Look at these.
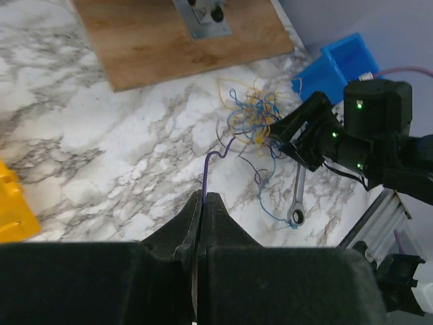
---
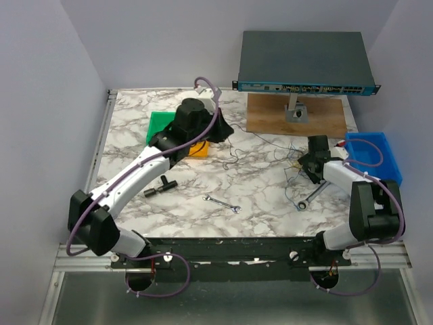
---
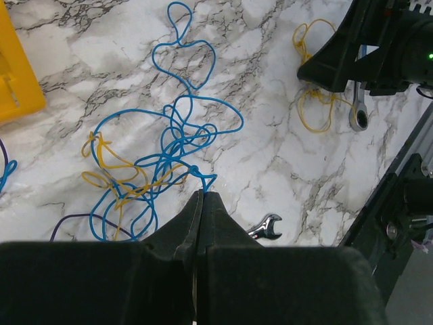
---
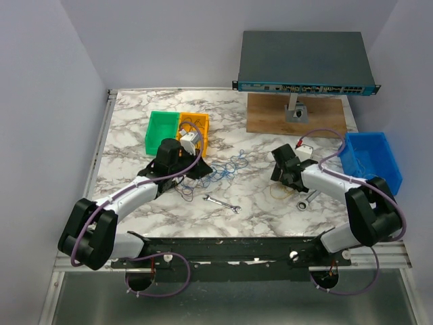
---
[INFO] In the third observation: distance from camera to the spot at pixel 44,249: 3.4 centimeters
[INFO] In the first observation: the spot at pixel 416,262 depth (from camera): 42.6 centimeters
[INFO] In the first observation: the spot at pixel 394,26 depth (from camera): 53.9 centimeters
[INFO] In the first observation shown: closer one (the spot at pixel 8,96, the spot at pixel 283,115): the spot at pixel 8,96
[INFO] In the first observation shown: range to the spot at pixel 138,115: 41.6 centimeters
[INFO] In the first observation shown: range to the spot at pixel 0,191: 25.4 centimeters
